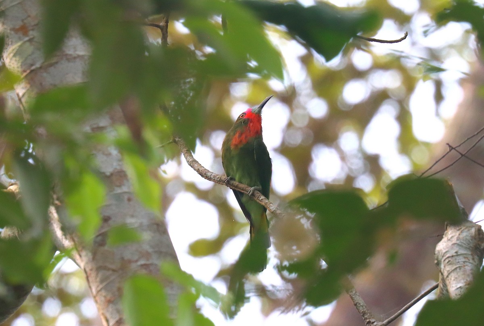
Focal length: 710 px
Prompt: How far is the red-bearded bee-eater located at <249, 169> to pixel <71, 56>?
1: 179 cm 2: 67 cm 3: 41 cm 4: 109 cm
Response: 2: 67 cm

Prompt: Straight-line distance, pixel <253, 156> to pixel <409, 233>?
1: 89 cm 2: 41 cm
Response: 1: 89 cm

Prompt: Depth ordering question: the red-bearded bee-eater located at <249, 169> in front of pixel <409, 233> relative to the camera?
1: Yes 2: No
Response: 2: No

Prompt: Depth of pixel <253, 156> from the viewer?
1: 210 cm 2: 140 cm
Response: 2: 140 cm

